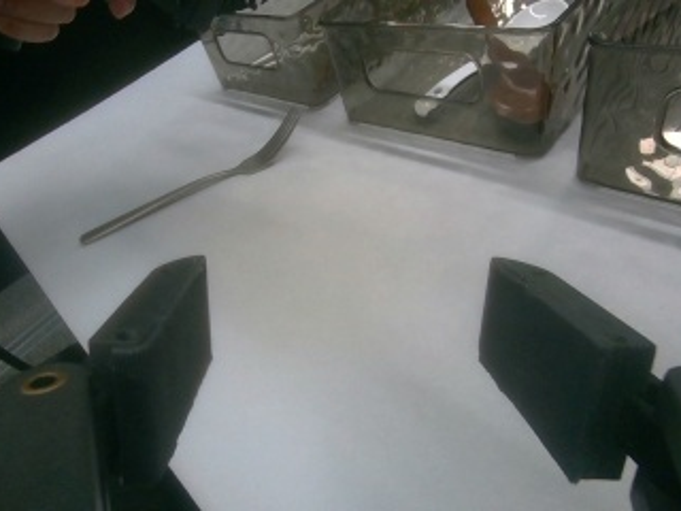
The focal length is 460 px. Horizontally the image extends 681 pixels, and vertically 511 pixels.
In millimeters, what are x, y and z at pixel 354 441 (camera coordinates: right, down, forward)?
(5, 76, 188)

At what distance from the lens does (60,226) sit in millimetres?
359

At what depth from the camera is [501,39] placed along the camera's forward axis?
0.23 metres

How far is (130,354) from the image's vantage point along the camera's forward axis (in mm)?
63

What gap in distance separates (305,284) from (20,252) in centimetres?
25.5

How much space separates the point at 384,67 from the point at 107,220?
0.771ft

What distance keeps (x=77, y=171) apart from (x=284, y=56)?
0.23m

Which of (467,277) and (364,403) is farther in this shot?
(467,277)

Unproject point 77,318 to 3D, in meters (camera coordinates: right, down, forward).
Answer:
(-0.167, 0.040, 0.280)

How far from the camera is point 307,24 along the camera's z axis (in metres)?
0.34

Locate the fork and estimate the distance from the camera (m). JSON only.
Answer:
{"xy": [194, 188], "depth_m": 0.349}

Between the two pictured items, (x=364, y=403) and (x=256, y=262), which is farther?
(x=256, y=262)

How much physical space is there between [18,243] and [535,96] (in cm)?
39.0

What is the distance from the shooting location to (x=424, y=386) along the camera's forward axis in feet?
0.65

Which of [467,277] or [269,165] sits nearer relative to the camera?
[467,277]

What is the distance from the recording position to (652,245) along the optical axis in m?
0.22

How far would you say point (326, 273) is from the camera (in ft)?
0.84

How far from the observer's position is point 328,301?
242mm
